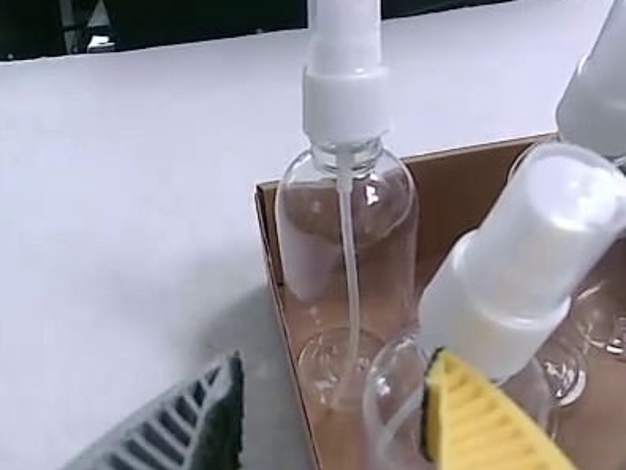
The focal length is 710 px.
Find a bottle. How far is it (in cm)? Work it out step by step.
Location: (348, 209)
Edge pixels: (279, 186), (414, 186)
Size in pixels = 414 - 279 = 135 px
Real size ≈ 4.1 cm
Distance = focal length · real size / size in pixels = 710 · 4.1 / 135 = 21.6 cm
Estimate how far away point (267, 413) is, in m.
0.265
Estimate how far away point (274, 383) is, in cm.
27.5
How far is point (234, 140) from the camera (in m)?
0.400
